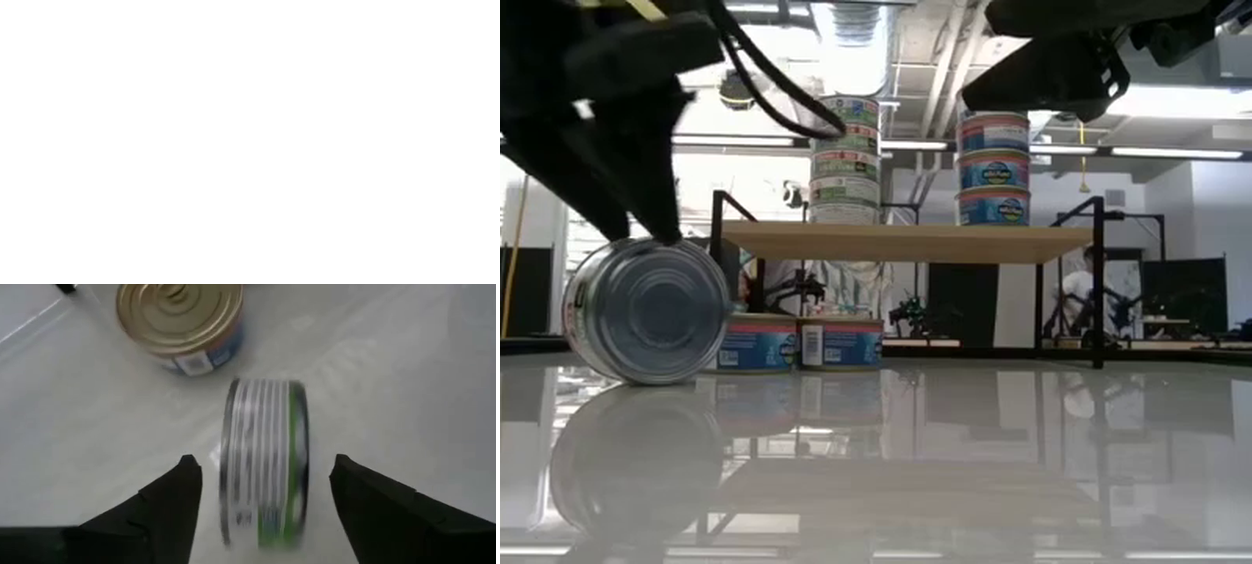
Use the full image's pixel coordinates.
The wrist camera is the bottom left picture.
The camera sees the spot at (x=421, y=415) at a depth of 8 inches.
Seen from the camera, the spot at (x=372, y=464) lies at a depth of 7 inches.
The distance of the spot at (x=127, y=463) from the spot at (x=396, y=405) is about 8 inches.
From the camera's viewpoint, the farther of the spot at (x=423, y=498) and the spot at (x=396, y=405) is the spot at (x=396, y=405).
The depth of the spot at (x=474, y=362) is 8 inches.
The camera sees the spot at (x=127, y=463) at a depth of 8 inches.
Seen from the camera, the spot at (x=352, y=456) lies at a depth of 8 inches.
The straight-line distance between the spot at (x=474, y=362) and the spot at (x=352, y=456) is 4 inches.
